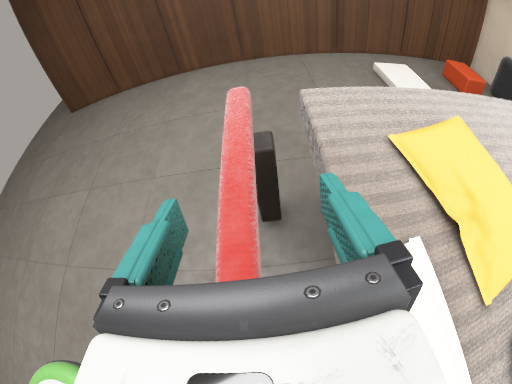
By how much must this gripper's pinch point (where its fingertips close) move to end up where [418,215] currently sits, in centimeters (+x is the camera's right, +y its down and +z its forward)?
(27.7, 3.1, 16.8)

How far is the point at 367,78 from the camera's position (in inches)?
57.65

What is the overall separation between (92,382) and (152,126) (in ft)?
5.370

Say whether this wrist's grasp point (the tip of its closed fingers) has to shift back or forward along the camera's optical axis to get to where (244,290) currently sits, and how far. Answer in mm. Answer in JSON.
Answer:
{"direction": "back", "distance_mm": 91}

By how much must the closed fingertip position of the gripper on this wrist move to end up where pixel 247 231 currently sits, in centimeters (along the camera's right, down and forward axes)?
(-0.7, 4.5, 15.4)

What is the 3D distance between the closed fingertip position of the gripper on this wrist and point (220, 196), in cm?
20.4

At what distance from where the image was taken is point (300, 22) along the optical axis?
154.7cm

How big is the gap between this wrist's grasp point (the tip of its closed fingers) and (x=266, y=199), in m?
0.627

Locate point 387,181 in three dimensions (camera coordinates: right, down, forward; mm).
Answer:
(235, -19, 368)

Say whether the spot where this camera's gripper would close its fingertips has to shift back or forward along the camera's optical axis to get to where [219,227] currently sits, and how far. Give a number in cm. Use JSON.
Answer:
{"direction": "forward", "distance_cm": 16.6}

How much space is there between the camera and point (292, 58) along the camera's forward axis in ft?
5.774

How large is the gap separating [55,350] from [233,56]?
7.962 feet

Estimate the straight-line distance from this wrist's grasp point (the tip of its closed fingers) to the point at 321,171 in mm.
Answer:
329

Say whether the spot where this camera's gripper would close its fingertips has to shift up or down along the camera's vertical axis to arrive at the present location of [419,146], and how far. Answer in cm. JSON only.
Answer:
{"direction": "up", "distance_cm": 9.9}

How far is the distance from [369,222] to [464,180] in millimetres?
393

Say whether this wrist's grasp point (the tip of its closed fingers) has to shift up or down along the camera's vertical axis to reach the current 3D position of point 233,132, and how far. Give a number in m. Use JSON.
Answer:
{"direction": "up", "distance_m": 0.120}

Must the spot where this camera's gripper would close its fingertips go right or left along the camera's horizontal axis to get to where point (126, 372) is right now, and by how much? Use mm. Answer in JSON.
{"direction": "left", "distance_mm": 28}

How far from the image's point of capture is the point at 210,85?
5.388 feet

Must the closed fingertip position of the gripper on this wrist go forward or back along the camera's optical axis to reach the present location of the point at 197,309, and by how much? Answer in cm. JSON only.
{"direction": "back", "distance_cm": 9.6}

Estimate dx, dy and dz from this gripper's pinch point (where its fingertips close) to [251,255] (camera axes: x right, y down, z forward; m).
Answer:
(-0.002, 0.073, 0.135)
